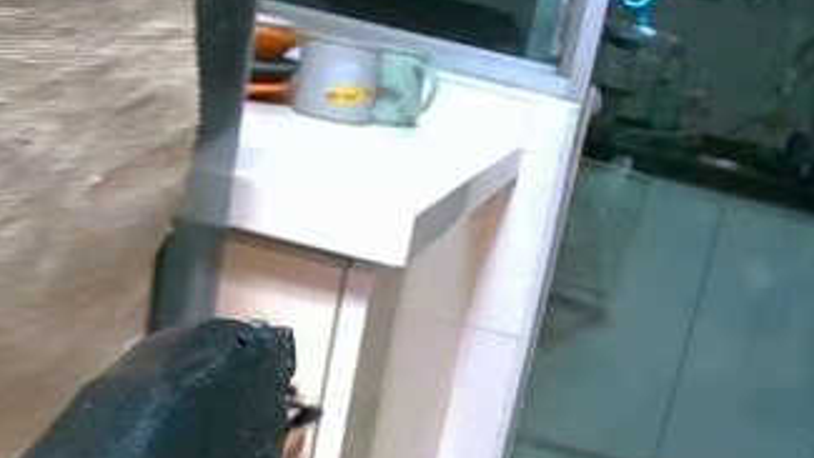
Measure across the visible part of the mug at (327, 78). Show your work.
Actual size ≈ 7.3 cm
Endpoints: (299, 73), (375, 89)
Size in pixels = √((375 - 299)² + (89 - 73)²) = 78 px
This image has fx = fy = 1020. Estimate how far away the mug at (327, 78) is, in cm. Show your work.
Depth = focal length · actual size / size in pixels = 1020 · 7.3 / 78 = 95.5 cm
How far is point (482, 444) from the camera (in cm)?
116.3
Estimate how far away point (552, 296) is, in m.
1.371
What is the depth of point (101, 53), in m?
0.336
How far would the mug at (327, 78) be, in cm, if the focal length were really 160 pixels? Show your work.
Depth = focal length · actual size / size in pixels = 160 · 7.3 / 78 = 15.0 cm
